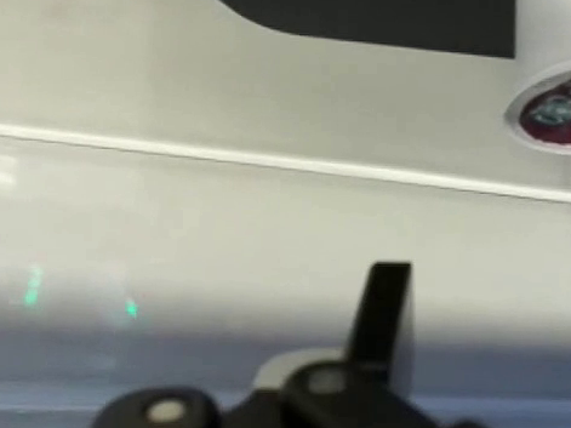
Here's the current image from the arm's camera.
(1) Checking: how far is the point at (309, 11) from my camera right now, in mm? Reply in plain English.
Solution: In camera coordinates, the point at (309, 11) has a depth of 276mm.
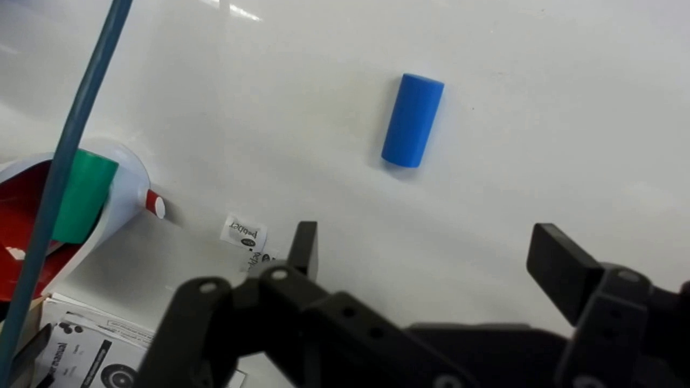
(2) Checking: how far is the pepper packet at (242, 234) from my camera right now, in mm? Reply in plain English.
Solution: In camera coordinates, the pepper packet at (242, 234) has a depth of 346mm.
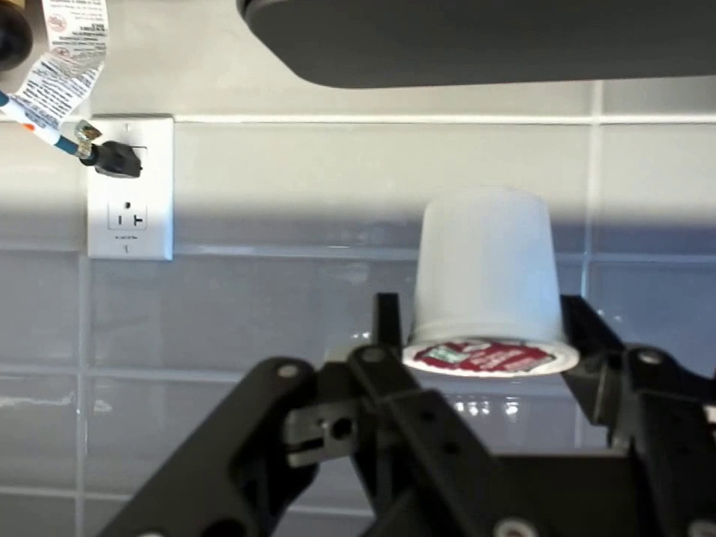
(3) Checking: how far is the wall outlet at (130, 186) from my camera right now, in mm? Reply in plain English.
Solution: In camera coordinates, the wall outlet at (130, 186) has a depth of 449mm.
